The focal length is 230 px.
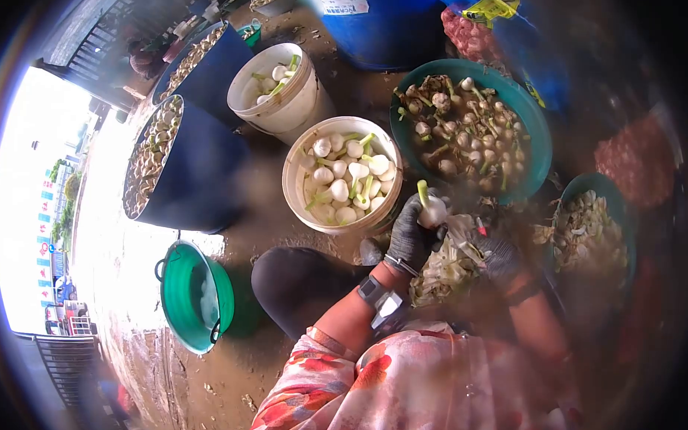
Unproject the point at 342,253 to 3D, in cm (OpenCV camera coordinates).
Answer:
(-0.5, 13.5, 80.2)

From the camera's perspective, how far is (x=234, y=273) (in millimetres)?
965

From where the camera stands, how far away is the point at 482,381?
161 mm

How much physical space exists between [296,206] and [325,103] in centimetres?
45.7

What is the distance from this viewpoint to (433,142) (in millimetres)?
675

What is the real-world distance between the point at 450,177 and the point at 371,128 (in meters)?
0.285

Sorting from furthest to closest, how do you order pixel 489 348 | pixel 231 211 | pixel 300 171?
1. pixel 231 211
2. pixel 300 171
3. pixel 489 348

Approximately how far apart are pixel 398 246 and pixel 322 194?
32.9 centimetres

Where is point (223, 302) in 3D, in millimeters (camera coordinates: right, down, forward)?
(-496, 359, 795)

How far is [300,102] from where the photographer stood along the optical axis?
65.2cm

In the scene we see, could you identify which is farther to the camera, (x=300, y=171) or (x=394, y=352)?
(x=300, y=171)

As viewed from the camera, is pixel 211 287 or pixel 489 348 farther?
pixel 211 287

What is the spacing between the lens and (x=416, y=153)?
26.35 inches

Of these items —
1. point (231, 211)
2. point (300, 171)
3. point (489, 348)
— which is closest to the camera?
point (489, 348)

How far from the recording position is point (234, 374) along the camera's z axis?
0.872 m

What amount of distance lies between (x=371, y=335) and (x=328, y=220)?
311 mm

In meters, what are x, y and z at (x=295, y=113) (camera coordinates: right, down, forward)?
(-0.156, -0.331, 0.685)

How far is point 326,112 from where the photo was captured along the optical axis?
0.797 meters

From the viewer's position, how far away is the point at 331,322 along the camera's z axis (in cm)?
33.3

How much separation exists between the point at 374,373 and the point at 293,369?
0.122m

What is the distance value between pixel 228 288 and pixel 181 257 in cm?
36.9

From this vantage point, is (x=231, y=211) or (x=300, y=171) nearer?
(x=300, y=171)

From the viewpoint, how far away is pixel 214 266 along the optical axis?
85.5 centimetres
